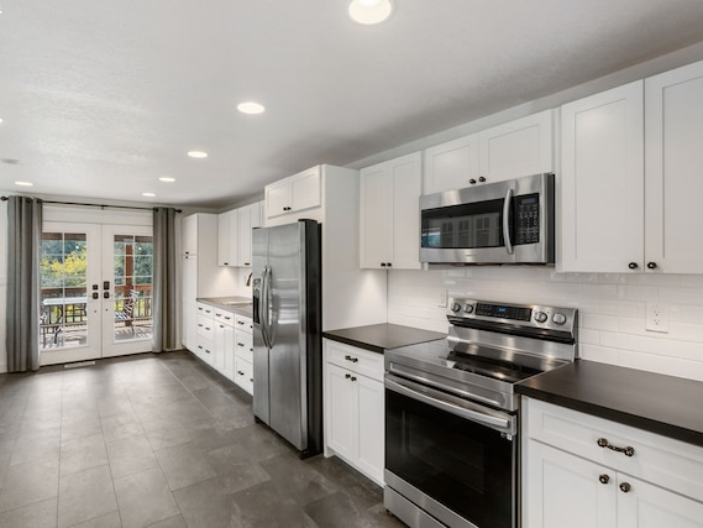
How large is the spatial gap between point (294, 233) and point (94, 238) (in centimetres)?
438

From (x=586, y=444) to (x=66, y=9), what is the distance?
2.57 m

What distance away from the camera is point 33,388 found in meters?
4.41

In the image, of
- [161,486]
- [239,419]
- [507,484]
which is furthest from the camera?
[239,419]

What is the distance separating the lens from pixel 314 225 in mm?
2960

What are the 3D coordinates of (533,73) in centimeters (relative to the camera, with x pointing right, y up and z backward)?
(94, 99, -202)

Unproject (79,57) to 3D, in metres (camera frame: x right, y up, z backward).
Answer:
(-1.26, 0.96, -1.75)

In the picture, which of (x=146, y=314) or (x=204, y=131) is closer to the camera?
(x=204, y=131)

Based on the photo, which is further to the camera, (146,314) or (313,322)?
(146,314)

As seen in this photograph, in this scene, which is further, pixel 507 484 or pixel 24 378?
pixel 24 378

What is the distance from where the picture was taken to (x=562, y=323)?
2.10m

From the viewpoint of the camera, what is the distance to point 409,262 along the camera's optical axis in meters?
2.69

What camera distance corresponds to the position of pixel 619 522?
4.67 ft

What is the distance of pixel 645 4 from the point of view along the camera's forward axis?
58.5 inches

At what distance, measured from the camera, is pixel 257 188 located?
5006mm

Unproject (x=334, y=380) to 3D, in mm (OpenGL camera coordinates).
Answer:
(-131, -863, -2851)

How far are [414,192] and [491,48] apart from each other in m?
1.02

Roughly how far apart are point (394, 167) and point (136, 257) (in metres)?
4.99

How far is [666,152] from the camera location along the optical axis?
5.25 feet

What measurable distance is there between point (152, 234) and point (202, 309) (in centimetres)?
168

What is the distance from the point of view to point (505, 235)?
2039 mm

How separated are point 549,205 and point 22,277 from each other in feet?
20.2

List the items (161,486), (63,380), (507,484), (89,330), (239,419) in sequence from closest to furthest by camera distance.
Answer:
(507,484) → (161,486) → (239,419) → (63,380) → (89,330)
